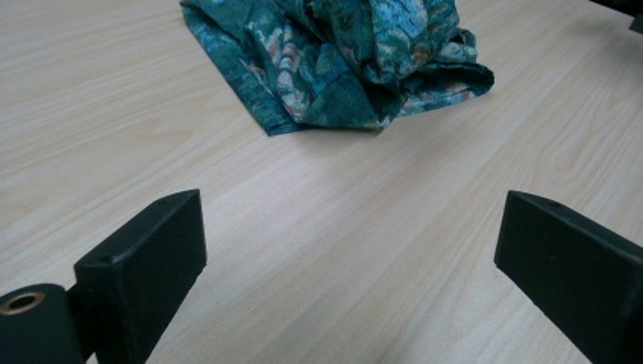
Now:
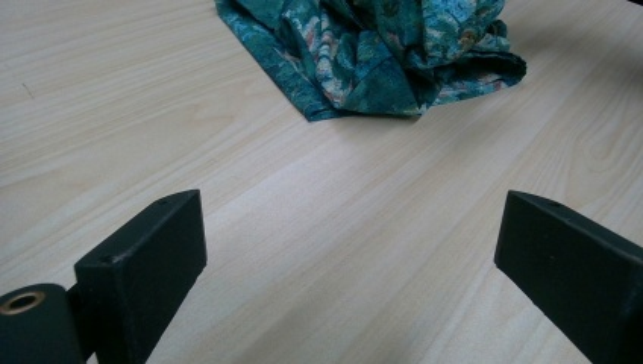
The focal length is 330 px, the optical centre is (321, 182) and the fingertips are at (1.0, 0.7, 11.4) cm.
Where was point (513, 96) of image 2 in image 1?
[480, 106]
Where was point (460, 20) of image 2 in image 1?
[411, 35]
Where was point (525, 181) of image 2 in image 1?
[486, 194]
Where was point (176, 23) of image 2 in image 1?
[142, 34]
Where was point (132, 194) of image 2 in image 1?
[80, 215]
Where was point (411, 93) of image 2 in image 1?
[370, 106]
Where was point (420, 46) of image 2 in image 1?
[374, 61]
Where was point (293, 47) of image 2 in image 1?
[257, 59]
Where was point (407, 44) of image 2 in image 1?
[361, 59]
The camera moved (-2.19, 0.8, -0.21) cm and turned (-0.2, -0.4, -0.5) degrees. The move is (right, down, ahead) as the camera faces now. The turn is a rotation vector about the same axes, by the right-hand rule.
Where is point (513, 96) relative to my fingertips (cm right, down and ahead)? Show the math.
In image 1: (480, 106)
Lens distortion: small
With the camera's turn undone = (480, 106) rotated by (0.2, 0.4, 0.5) degrees = (484, 106)
Disparity in x = 484 - 513 = -29 px
Pixels from centre = 484 - 321 = 163 px
Depth = (focal length · move right - pixels from centre · move ahead) / disparity = (330 · (-2.19) - 163 · (-0.21)) / (-29) = (-722.7 - (-34.23)) / (-29) = -688.47 / (-29) = 23.7 cm
Right of the camera = (x - centre x) · depth / focal length = (513 - 321) · 23.7 / 330 = 13.8 cm
Down from the camera = (y - centre y) · depth / focal length = (96 - 182) · 23.7 / 330 = -6.2 cm
Offset = (right, down, depth) - fingertips = (13.8, -6.2, 23.7) - (1.0, 0.7, 11.4) = (12.8, -6.9, 12.3) cm
Would the fingertips close on that exact spot? no
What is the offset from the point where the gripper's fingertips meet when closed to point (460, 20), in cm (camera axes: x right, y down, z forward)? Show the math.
In image 1: (411, 35)
Lens distortion: small
With the camera's turn undone = (411, 35) rotated by (0.2, 0.4, 0.5) degrees = (415, 34)
Disparity in x = 415 - 460 = -45 px
Pixels from centre = 415 - 321 = 94 px
Depth = (focal length · move right - pixels from centre · move ahead) / disparity = (330 · (-2.19) - 94 · (-0.21)) / (-45) = (-722.7 - (-19.74)) / (-45) = -702.96 / (-45) = 15.6 cm
Right of the camera = (x - centre x) · depth / focal length = (460 - 321) · 15.6 / 330 = 6.6 cm
Down from the camera = (y - centre y) · depth / focal length = (20 - 182) · 15.6 / 330 = -7.7 cm
Offset = (right, down, depth) - fingertips = (6.6, -7.7, 15.6) - (1.0, 0.7, 11.4) = (5.6, -8.4, 4.2) cm
Would the fingertips close on that exact spot? no
